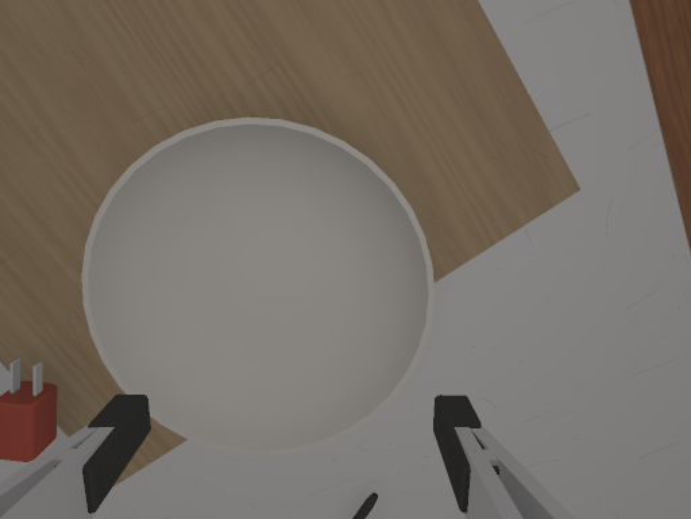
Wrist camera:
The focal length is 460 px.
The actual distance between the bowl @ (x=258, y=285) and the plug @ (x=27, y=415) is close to 5.7 inches.
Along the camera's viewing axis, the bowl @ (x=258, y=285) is 10.6 inches out.
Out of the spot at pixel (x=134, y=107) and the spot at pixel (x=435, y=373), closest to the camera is the spot at pixel (x=134, y=107).
